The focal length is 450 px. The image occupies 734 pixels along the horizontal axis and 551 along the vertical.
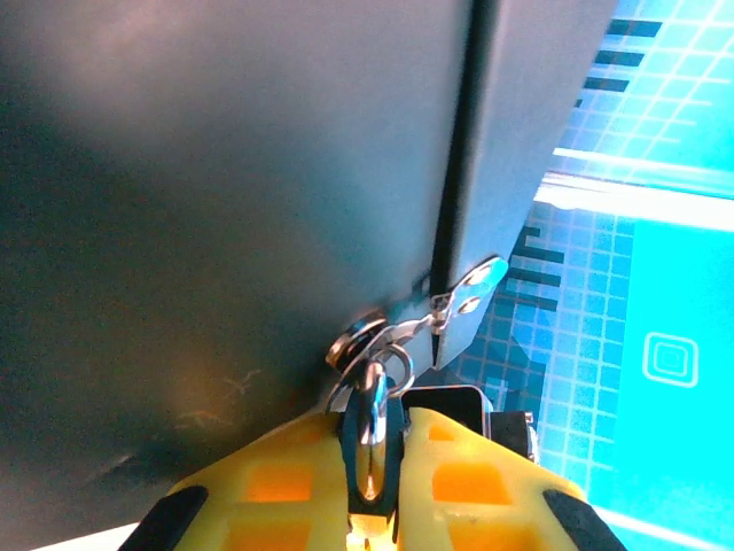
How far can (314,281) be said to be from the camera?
65 mm

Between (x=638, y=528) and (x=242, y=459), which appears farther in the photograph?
(x=638, y=528)

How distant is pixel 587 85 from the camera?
588 mm

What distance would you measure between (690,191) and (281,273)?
0.870 meters

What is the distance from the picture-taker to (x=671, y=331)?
0.696 meters

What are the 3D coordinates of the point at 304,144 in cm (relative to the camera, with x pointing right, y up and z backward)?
(-0.7, 1.4, -4.7)

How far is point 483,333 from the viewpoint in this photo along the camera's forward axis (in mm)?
736

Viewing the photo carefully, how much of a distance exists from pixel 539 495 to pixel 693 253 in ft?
2.785

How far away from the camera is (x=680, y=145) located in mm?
642

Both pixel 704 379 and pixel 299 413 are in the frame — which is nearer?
pixel 299 413

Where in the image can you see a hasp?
[473,287]

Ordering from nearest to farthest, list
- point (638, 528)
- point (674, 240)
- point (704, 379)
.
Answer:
point (638, 528)
point (704, 379)
point (674, 240)

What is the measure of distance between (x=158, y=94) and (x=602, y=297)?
2.643ft

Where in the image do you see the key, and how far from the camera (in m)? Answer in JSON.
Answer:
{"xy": [369, 431], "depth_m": 0.072}

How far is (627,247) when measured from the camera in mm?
750

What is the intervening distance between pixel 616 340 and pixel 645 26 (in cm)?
44.3

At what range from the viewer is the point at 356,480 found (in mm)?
69

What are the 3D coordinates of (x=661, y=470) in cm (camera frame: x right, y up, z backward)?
(42.3, -28.1, -63.5)

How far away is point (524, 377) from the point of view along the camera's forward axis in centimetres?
70.4
